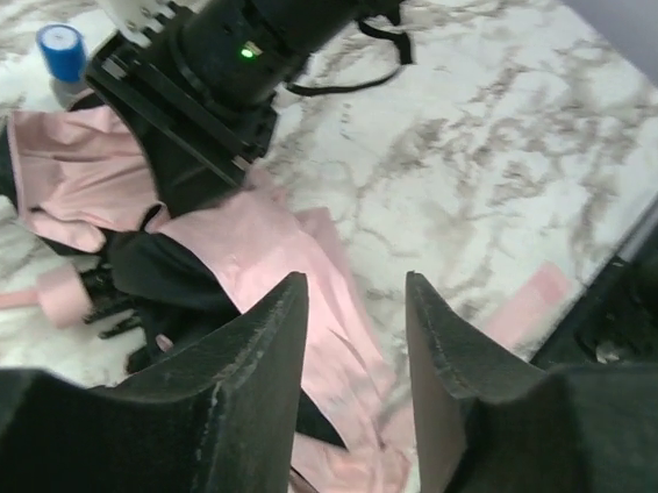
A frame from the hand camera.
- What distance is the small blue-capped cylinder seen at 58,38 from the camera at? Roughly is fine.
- ~14in.
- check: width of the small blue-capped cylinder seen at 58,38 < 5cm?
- Yes.
